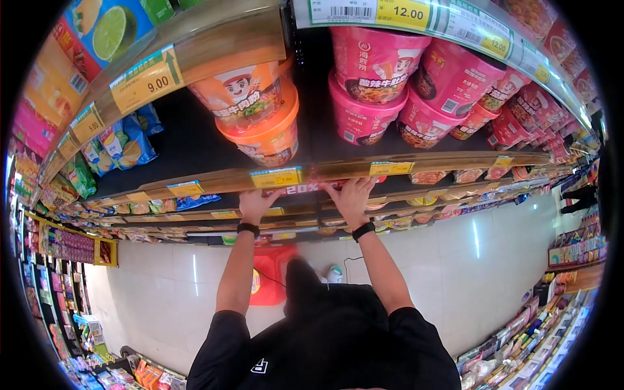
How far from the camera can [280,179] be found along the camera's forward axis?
0.34 meters

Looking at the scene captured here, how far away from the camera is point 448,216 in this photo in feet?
3.99

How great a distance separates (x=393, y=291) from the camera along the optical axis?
383mm

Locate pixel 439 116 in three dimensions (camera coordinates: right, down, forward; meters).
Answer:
(0.185, -0.107, 0.227)

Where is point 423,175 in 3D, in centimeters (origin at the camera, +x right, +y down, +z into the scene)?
(33.3, -4.5, 51.8)

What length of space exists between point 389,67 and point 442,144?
27.4cm

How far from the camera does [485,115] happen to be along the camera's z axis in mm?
231

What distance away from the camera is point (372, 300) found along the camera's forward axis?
52.8cm

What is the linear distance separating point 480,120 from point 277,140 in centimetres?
35.8

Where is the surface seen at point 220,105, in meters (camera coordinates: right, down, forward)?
(-0.088, -0.084, 0.169)

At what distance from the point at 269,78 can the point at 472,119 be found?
13.55 inches

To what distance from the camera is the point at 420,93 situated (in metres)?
0.22

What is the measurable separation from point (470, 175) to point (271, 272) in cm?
98.8

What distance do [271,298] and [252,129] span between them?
973mm

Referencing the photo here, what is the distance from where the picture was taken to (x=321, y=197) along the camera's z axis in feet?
1.88

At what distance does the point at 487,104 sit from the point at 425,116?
13.5 cm

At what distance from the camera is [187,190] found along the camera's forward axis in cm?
35.0

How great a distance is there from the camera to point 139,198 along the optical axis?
15.85 inches
